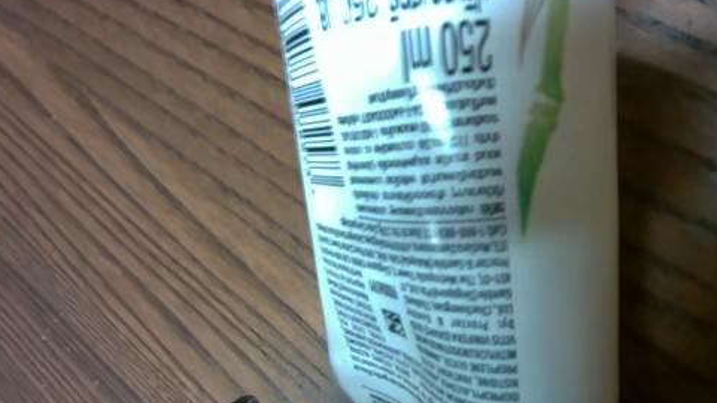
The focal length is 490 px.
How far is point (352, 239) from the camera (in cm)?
6.7
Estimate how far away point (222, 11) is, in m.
0.116
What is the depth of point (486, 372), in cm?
6.1
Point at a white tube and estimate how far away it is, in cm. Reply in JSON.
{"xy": [450, 72], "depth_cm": 5.2}
